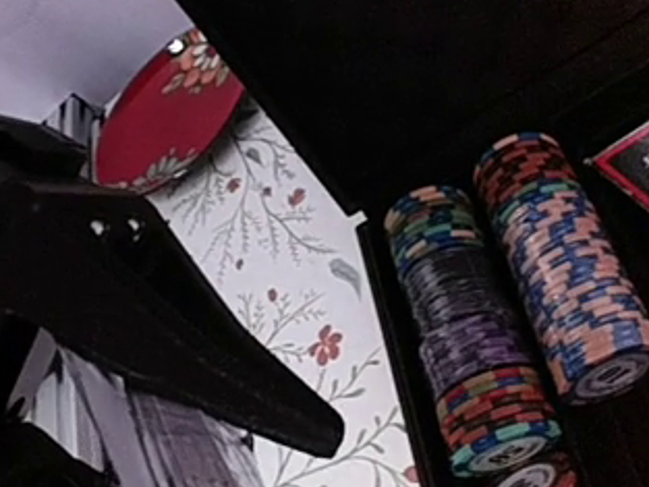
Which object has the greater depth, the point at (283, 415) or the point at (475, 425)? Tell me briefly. The point at (475, 425) is farther.
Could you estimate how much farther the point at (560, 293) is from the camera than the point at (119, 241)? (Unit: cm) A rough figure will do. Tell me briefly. My estimate is 8 cm.
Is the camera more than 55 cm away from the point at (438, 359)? no
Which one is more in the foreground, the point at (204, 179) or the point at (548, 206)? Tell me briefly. It's the point at (548, 206).
